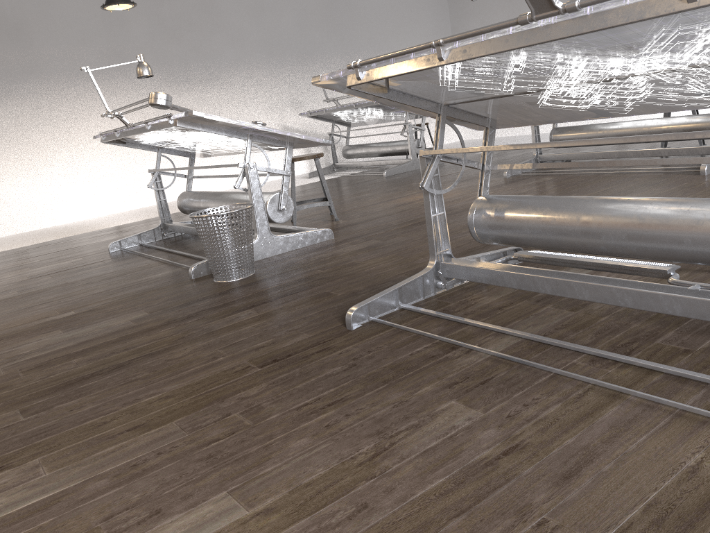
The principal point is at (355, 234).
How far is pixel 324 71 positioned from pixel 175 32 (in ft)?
7.95

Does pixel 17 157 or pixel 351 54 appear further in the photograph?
pixel 351 54

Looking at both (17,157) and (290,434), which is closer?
(290,434)

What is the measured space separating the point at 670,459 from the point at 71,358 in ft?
6.88

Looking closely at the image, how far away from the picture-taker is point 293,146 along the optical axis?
13.1 ft

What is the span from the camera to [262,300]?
2799 mm

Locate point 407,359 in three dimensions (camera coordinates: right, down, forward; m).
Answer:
(0.16, 0.38, 1.89)

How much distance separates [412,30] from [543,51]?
974 cm

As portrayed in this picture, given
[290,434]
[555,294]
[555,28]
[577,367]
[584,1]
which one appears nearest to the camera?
[584,1]

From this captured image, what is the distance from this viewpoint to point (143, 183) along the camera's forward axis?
823 cm

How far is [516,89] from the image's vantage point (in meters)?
2.02

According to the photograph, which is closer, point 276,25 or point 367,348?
point 367,348

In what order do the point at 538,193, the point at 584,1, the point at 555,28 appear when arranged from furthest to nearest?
the point at 538,193
the point at 555,28
the point at 584,1

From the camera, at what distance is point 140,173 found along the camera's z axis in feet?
26.9

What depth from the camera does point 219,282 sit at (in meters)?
3.27

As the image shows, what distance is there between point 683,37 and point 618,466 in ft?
3.16

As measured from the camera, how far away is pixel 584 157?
17.7ft

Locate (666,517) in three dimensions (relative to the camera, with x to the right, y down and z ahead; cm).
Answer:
(53, 48, 105)

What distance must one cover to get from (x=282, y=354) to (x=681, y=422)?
121 centimetres

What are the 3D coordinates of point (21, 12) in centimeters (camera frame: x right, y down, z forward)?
(-395, -263, 727)

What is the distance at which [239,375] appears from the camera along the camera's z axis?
77.4 inches

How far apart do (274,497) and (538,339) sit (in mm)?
943

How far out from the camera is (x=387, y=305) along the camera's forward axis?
92.3 inches
